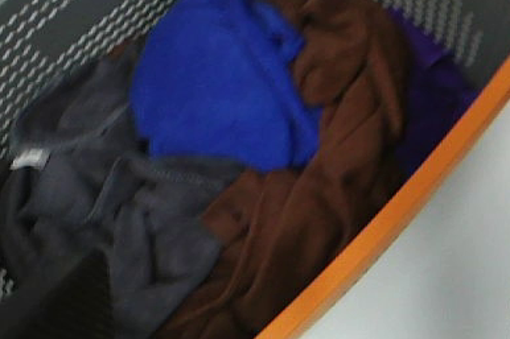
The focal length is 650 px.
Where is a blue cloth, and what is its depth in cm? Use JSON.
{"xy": [213, 94], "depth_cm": 46.0}
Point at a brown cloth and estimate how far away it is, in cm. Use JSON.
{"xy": [280, 222], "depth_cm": 41.0}
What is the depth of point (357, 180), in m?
0.41
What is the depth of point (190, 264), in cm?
41.6
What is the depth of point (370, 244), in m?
0.28
